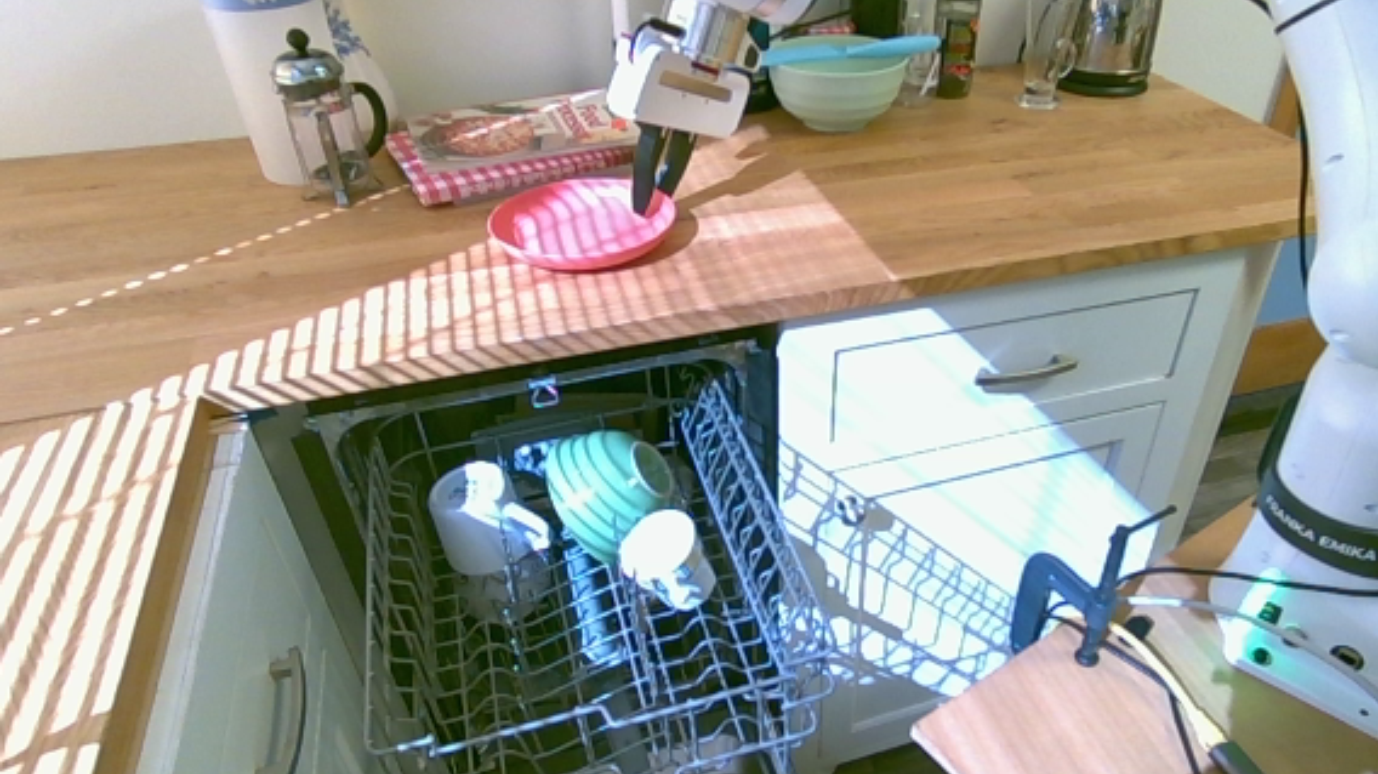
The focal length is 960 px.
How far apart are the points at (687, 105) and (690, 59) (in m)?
0.048
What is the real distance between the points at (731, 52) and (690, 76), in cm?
4.9
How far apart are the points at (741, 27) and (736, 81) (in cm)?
8.0
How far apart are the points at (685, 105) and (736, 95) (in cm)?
9.1
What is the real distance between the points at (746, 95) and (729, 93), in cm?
2.4
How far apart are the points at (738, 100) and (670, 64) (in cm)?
13.8
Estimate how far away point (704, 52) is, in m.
0.960
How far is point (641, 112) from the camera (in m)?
0.948
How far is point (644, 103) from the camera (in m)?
0.944
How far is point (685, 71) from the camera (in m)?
0.978
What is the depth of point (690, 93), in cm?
99.7
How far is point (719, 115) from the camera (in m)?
1.056
